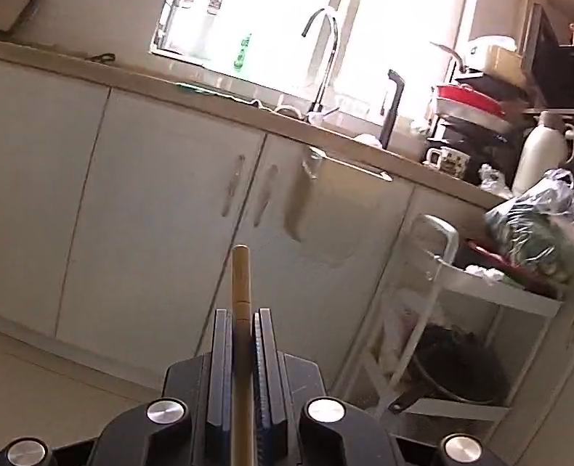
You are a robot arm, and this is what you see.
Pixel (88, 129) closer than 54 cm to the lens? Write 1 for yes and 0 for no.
0
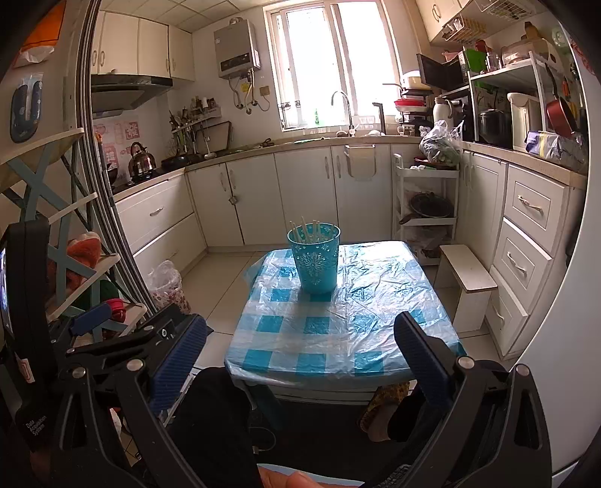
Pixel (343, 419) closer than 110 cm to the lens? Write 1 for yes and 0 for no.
1
